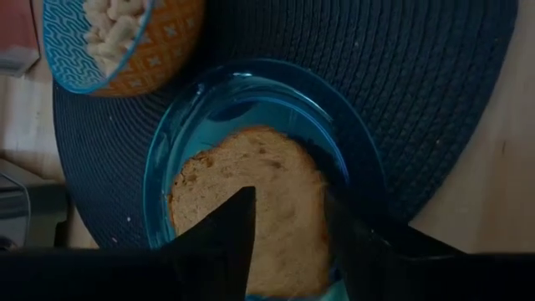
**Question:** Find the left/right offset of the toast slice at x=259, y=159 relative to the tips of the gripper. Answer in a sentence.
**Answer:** The lateral shift required before the jaws line up with the toast slice at x=259, y=159 is 1.5 cm to the left.

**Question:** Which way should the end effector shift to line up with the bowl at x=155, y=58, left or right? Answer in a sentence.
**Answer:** The side of the gripper that the bowl at x=155, y=58 is on is the left.

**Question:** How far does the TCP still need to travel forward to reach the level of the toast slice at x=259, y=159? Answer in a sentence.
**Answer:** The toast slice at x=259, y=159 lies ahead of the gripper tips, along the gripper axis, by 3.6 cm.

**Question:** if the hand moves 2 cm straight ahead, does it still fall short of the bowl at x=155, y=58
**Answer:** yes

